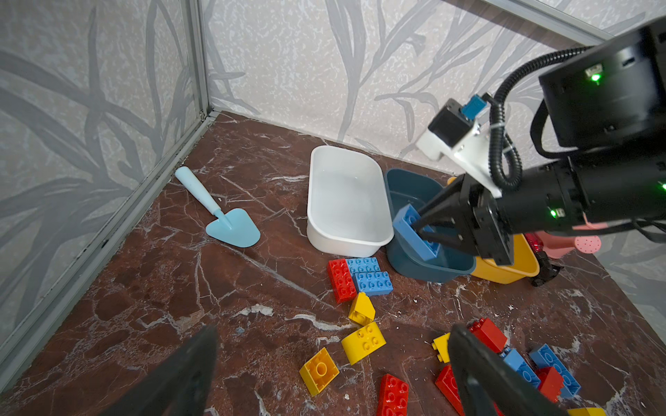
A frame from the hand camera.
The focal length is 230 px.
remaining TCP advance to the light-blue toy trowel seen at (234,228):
28.9 centimetres.
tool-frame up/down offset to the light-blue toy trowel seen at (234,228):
Down: 12.7 centimetres.
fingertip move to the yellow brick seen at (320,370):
Left: 1.2 centimetres, then down: 20.9 centimetres, then forward: 11.1 centimetres.
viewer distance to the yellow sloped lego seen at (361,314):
34.7 centimetres.
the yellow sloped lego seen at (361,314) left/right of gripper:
Right.
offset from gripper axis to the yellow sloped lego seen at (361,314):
Right: 4.8 centimetres, then down: 20.0 centimetres.
